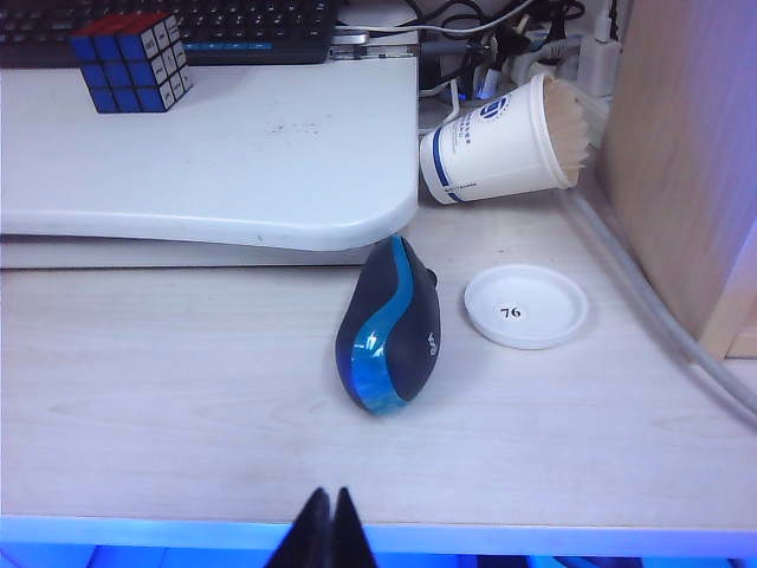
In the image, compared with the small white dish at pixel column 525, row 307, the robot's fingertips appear lower.
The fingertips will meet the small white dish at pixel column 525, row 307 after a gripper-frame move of 88 mm right, 97 mm down and 203 mm forward.
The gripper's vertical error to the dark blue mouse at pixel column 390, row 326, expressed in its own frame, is 63 mm down.
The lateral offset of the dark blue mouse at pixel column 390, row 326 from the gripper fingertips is 9 mm right.
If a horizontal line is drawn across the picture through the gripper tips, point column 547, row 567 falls below it.
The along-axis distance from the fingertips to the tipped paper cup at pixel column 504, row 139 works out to 282 mm.
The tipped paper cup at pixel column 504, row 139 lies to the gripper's right.
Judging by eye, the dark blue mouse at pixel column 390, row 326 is 245 mm from the camera.
